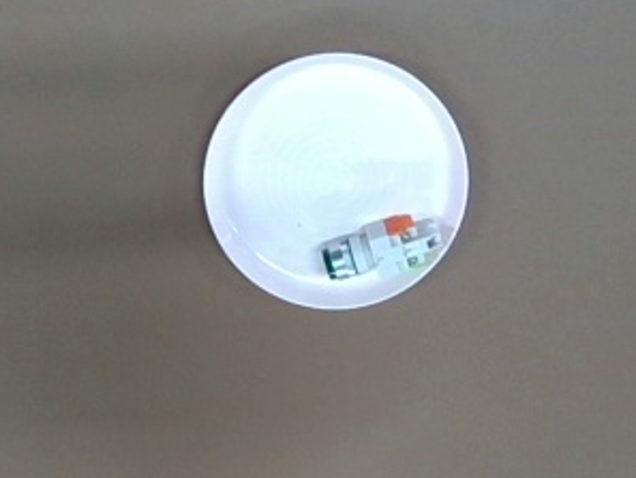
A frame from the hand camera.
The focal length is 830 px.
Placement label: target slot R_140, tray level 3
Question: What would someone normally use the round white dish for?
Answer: Holding or serving food

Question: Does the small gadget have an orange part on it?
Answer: Yes, there is an orange part on it.

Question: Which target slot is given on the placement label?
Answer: R_140

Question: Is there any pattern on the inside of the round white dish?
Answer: Yes, faint concentric rings can be seen near its middle.

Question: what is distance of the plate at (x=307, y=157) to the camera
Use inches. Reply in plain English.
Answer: The estimated depth of the plate at (x=307, y=157) from the camera is 23 inches.

